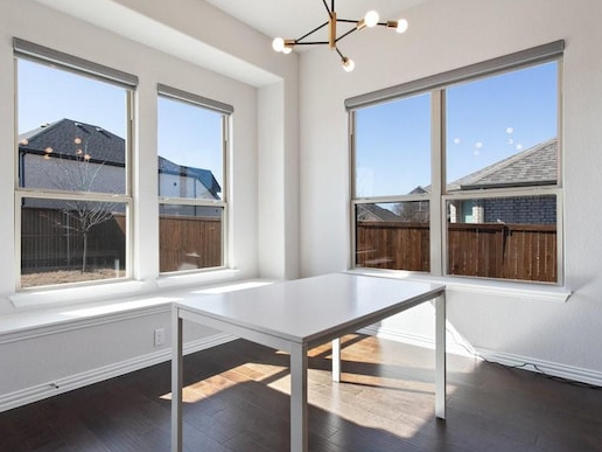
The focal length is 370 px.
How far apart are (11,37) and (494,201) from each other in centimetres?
383

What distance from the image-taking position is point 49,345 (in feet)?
7.54

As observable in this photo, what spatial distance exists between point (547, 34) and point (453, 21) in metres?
0.73

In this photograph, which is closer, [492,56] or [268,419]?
[268,419]

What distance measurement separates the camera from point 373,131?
381 cm

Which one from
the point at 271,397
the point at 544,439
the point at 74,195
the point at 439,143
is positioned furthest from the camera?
the point at 439,143

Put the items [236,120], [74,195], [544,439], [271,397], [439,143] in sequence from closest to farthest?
[544,439]
[271,397]
[74,195]
[439,143]
[236,120]

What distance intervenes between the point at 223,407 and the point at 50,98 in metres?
2.57

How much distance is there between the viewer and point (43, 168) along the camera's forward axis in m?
2.66

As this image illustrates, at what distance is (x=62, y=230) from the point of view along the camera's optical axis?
2766 mm

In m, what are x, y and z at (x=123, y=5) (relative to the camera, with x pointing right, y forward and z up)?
(-1.32, 2.65, 1.63)

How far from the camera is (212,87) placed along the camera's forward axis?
12.5ft

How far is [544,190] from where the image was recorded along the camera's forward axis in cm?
287

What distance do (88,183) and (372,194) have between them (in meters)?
2.65

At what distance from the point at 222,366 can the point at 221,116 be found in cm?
263

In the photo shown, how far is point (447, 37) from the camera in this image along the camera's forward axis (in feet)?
10.6

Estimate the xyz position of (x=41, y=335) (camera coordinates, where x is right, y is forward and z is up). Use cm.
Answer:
(-167, 225, -70)

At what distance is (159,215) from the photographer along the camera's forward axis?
3.38 metres

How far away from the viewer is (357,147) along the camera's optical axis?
3.94m

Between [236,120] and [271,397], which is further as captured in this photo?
[236,120]

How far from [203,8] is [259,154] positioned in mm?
1586

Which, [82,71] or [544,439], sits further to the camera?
[82,71]

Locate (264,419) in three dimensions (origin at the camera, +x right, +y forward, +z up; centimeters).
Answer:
(-22, 210, -112)
